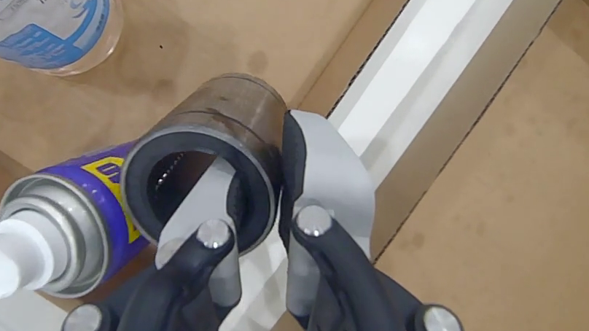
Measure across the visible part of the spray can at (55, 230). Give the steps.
Real size ≈ 4.2 cm
Edge pixels: (38, 171), (76, 297)
Size in pixels = √((76 - 38)² + (297 - 171)²) = 132 px
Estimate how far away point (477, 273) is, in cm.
22.0
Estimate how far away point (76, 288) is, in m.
0.109
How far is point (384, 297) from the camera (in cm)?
6.9
